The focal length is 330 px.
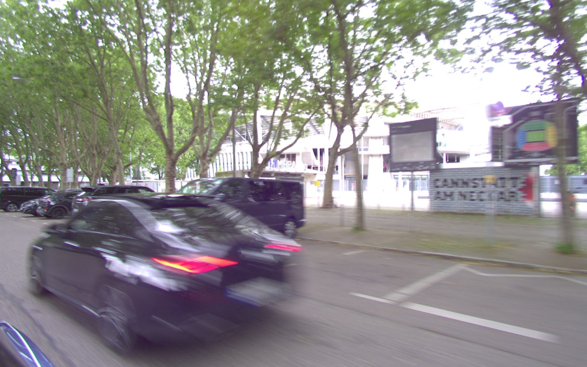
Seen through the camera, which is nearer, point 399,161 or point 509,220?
point 509,220

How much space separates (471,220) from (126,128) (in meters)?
43.5

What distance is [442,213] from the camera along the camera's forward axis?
1744cm

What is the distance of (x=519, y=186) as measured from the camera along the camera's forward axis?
632 inches

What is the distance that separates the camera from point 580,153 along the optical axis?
1415 centimetres

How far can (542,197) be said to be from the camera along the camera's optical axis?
49.2ft

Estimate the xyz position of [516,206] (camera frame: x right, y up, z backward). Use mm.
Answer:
(10748, -1096, -16137)

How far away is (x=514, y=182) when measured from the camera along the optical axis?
1594 centimetres

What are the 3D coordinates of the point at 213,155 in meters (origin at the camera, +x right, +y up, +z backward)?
(-7.29, 2.49, -30.57)

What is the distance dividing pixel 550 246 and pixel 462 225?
475 centimetres

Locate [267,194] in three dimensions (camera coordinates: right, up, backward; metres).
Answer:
(-0.26, -0.11, -3.42)

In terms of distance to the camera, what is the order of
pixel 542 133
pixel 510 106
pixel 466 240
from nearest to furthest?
pixel 510 106 < pixel 466 240 < pixel 542 133

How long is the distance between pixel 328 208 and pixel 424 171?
5961mm

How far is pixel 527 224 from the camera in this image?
1288cm

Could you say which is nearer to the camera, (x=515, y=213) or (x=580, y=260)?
(x=580, y=260)

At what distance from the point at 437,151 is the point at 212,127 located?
1884cm

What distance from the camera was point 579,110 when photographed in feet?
46.5

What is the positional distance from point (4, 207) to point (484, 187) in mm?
31995

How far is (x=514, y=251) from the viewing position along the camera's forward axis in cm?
819

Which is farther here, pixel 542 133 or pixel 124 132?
pixel 124 132

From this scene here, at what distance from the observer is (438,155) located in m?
18.1

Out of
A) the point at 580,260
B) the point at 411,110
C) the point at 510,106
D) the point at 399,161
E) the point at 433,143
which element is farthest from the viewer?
the point at 411,110

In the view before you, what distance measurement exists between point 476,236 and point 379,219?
5.87 metres
